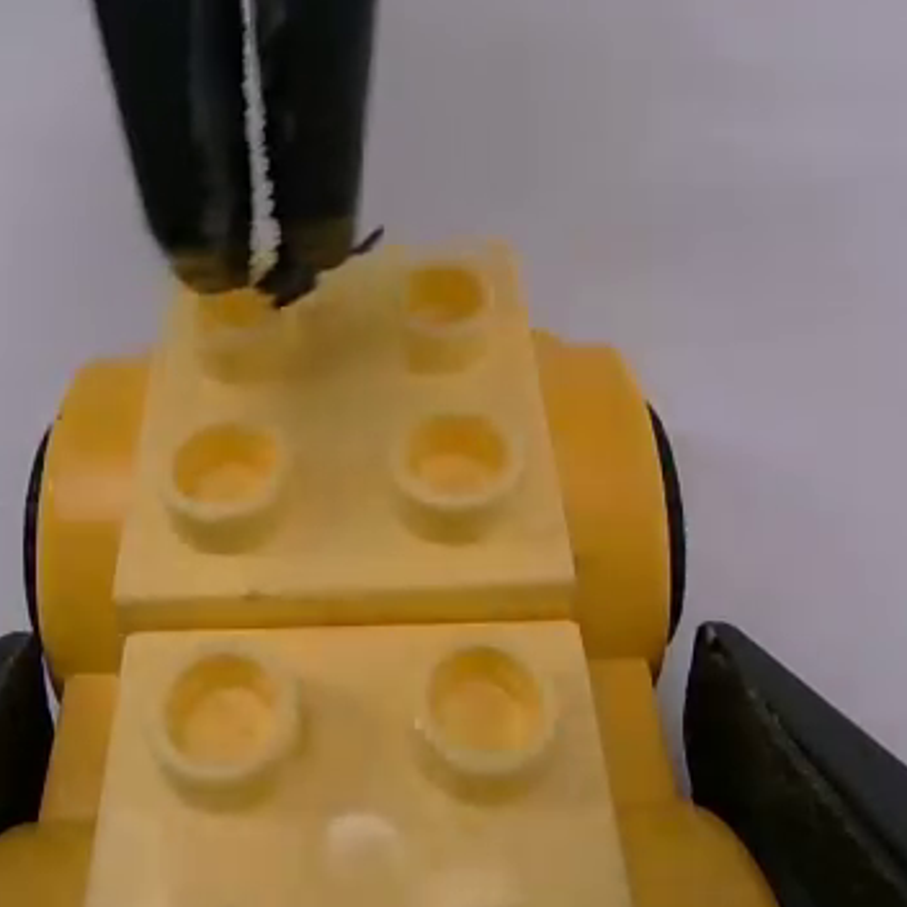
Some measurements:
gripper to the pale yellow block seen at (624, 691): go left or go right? Right.
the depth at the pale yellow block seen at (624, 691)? About 3.2 inches.
